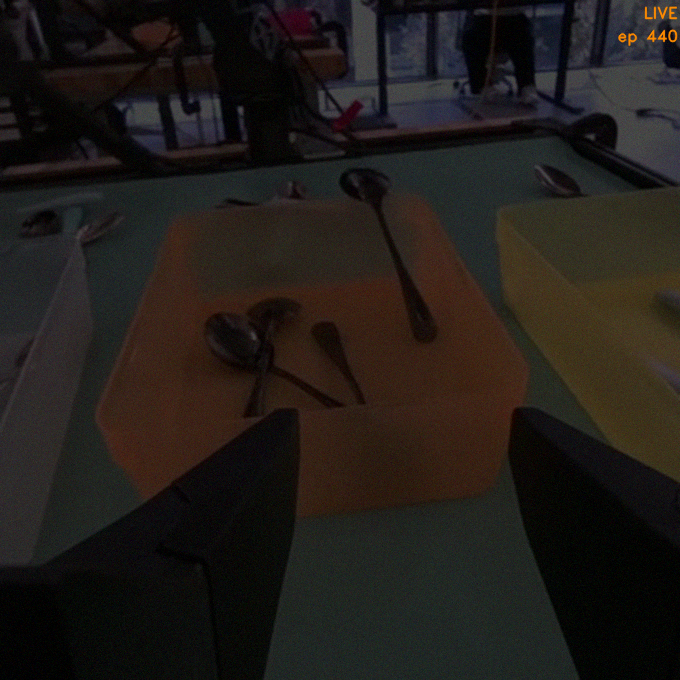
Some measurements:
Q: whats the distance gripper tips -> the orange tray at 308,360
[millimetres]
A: Distance is 307 millimeters.
